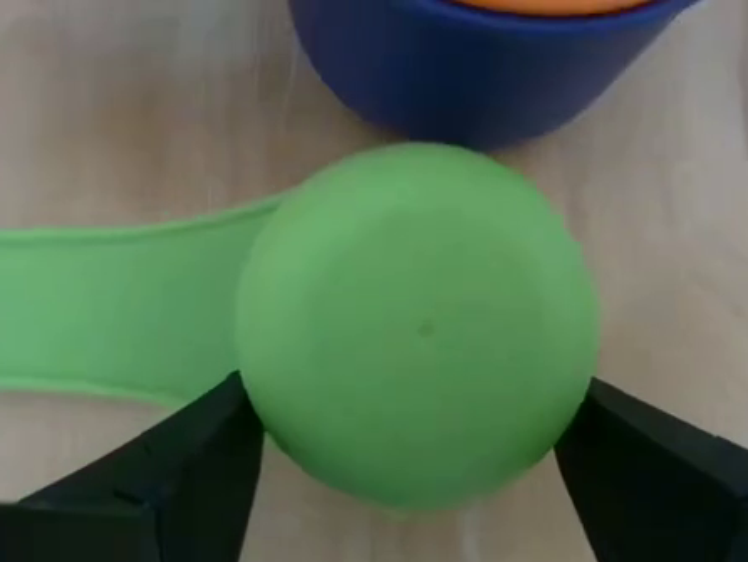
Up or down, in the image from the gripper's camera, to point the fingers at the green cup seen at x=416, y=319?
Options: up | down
up

